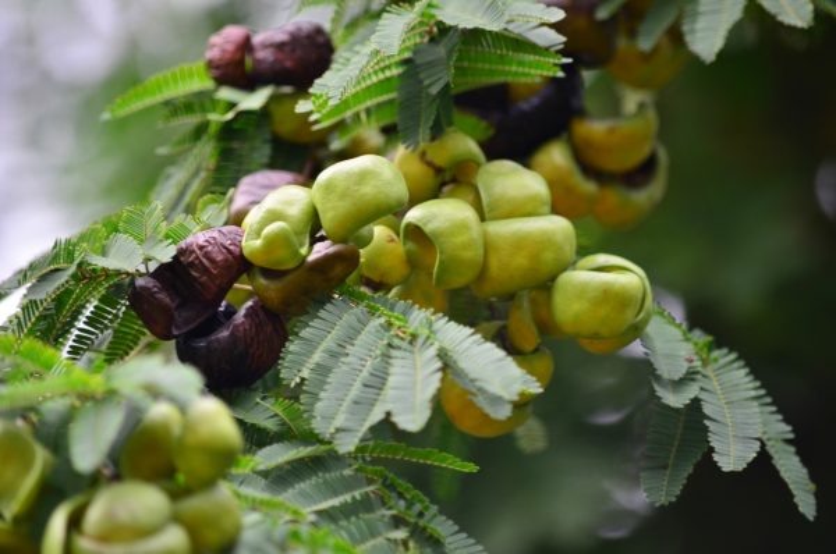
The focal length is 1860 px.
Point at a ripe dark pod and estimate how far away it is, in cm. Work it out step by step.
Location: (190, 283)
Endpoints: (145, 325), (243, 233)
Size in pixels = sqrt((243 - 145)^2 + (325 - 233)^2) = 134 px
True size: about 3.8 cm
Distance = focal length * true size / size in pixels = 1860 * 3.8 / 134 = 52.7 cm
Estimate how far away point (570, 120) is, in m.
0.637
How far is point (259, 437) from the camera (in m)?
0.527
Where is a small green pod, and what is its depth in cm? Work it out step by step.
Location: (602, 302)
Endpoints: (552, 302), (652, 302)
Size in pixels = 652 - 552 = 100 px
True size: about 2.9 cm
Distance = focal length * true size / size in pixels = 1860 * 2.9 / 100 = 53.9 cm
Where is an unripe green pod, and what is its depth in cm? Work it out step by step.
Location: (524, 254)
Endpoints: (471, 284), (573, 227)
Size in pixels = sqrt((573 - 471)^2 + (284 - 227)^2) = 117 px
True size: about 3.4 cm
Distance = focal length * true size / size in pixels = 1860 * 3.4 / 117 = 54.1 cm
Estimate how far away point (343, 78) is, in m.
0.561
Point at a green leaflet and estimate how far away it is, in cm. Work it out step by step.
Location: (162, 89)
Endpoints: (102, 114), (208, 71)
Size in pixels = sqrt((208 - 102)^2 + (114 - 71)^2) = 114 px
True size: about 4.0 cm
Distance = focal length * true size / size in pixels = 1860 * 4.0 / 114 = 65.3 cm
